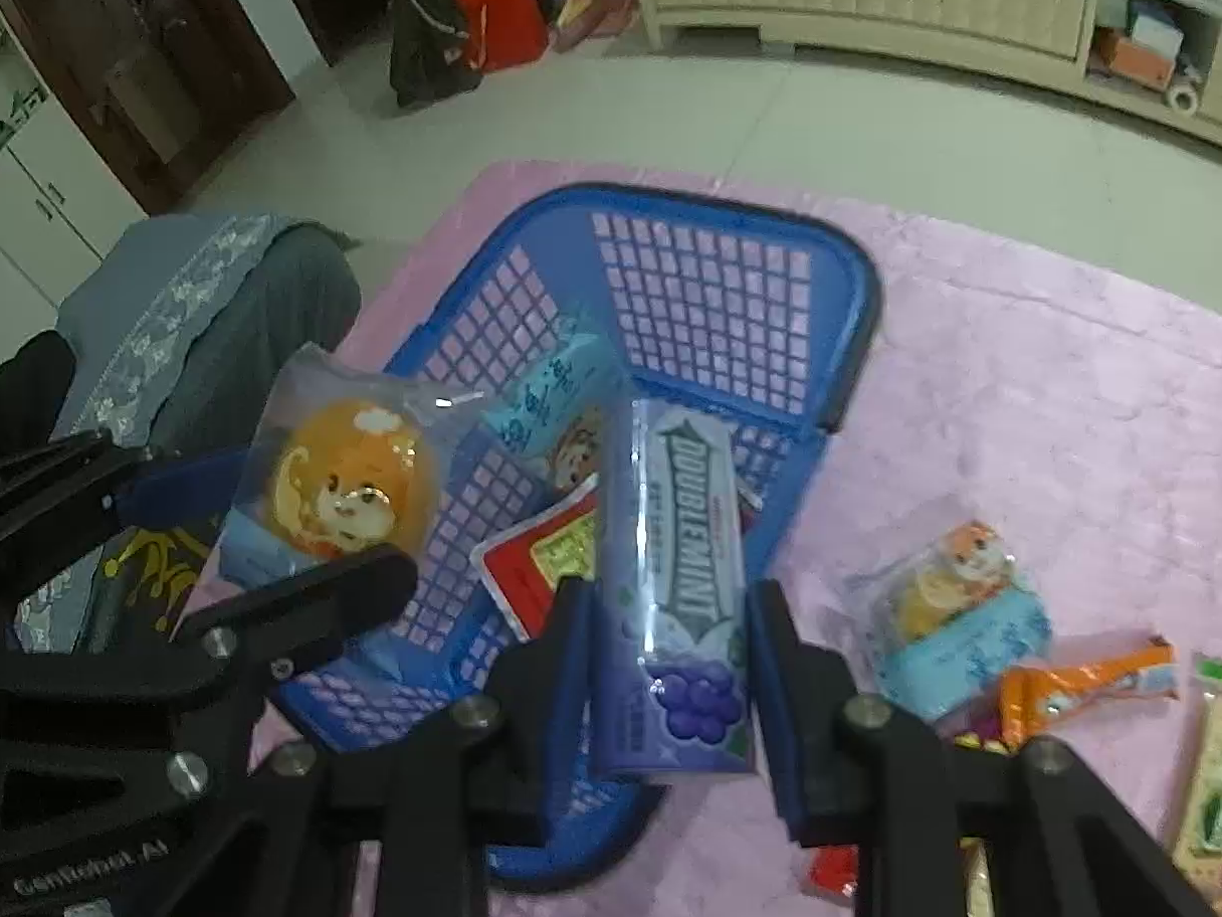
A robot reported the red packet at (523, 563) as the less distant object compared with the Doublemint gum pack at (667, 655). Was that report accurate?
No
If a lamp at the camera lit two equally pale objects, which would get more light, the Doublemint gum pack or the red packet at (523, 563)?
The Doublemint gum pack
